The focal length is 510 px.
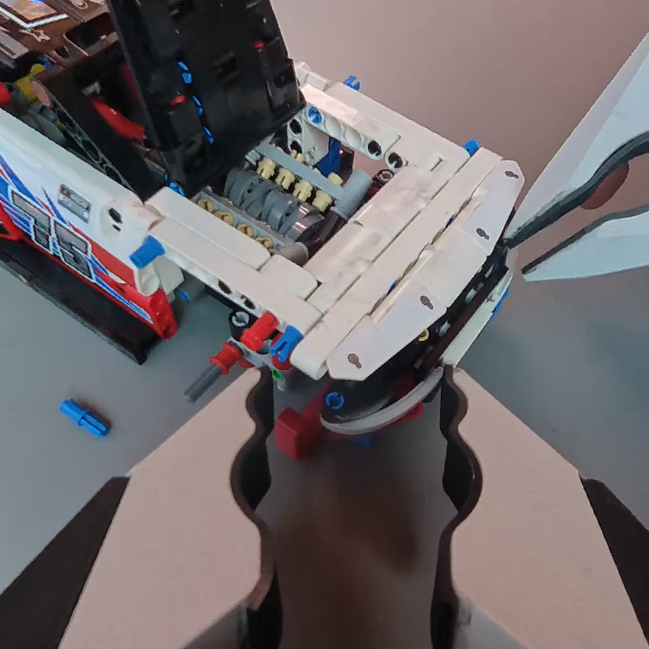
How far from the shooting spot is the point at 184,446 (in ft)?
0.33

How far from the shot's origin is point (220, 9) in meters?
0.15

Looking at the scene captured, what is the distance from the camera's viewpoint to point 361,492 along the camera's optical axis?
156 mm

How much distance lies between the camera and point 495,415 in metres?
0.11

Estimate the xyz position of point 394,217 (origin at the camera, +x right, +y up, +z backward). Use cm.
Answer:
(2.2, 2.9, -15.8)

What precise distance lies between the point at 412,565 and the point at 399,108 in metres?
0.21

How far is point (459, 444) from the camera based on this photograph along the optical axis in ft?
0.32

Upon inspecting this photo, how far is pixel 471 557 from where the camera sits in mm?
71

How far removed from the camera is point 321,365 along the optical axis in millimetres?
128

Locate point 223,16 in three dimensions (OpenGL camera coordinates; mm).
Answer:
(-25, 76, -151)

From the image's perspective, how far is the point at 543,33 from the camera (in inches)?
12.24

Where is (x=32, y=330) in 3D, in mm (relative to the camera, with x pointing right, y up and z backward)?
(-99, -5, -186)

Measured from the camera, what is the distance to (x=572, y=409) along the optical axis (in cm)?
17.6
